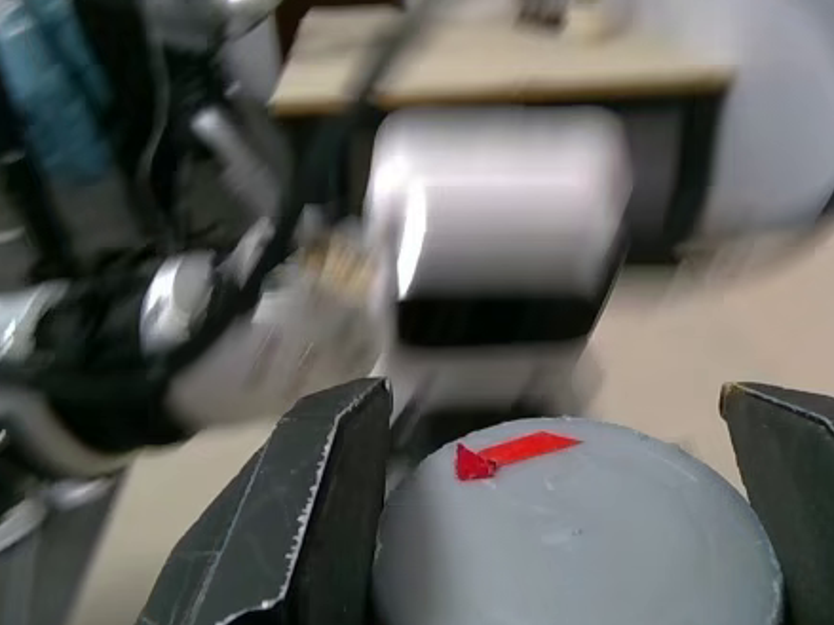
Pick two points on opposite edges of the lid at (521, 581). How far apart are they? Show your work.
Physical size ≈ 4.3 cm
Endpoints: (373, 567), (781, 608)
Size in the image = sqrt((781 - 373)^2 + (608 - 567)^2) = 410 px
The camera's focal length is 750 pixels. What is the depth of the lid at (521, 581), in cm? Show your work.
Distance = focal length * physical size / size in the image = 750 * 4.3 / 410 = 7.9 cm
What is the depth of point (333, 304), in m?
0.240
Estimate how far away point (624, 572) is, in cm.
7.9
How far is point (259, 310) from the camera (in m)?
0.237
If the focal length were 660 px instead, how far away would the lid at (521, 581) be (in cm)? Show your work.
Distance = focal length * physical size / size in the image = 660 * 4.3 / 410 = 6.9 cm
